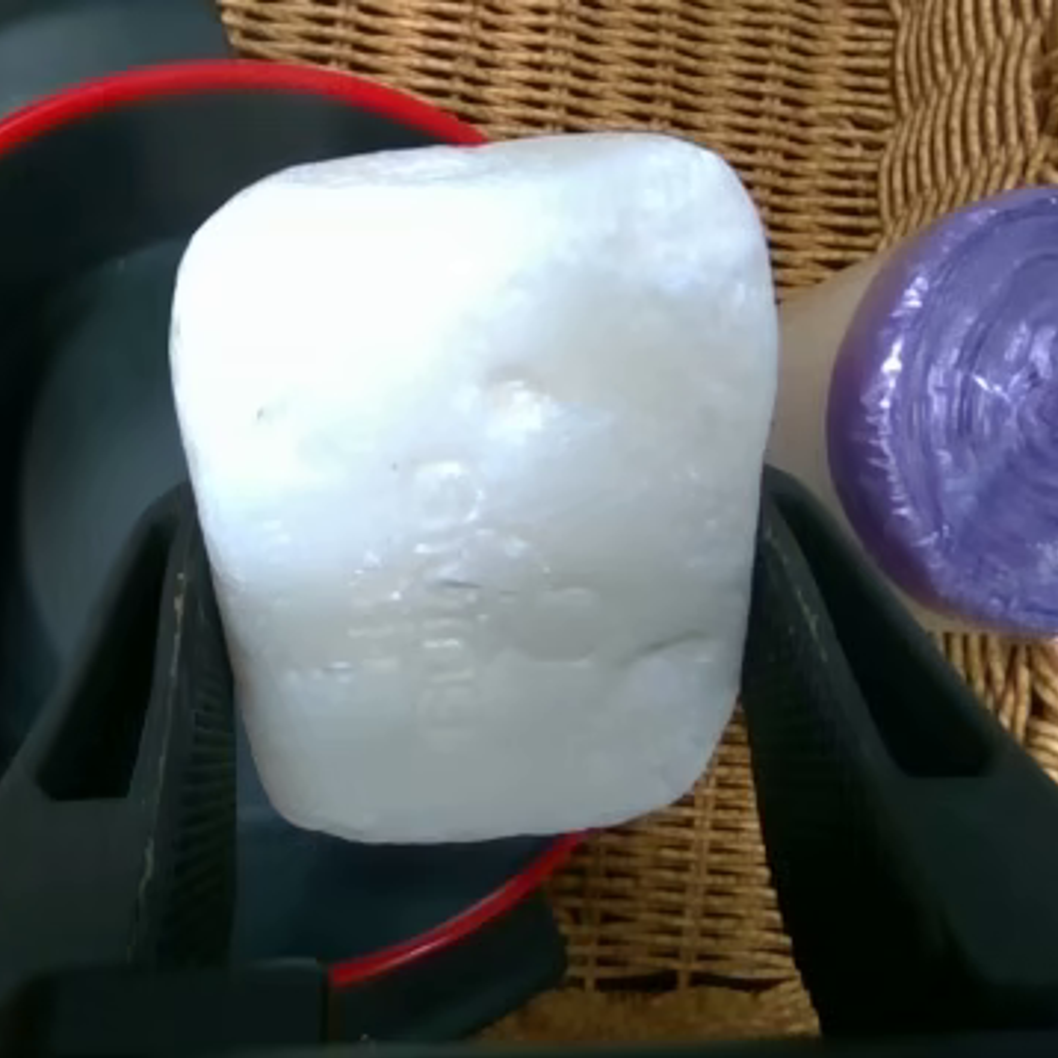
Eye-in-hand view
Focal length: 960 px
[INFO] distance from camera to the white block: 9cm
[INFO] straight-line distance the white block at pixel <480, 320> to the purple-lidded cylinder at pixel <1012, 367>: 8cm
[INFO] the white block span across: 6cm
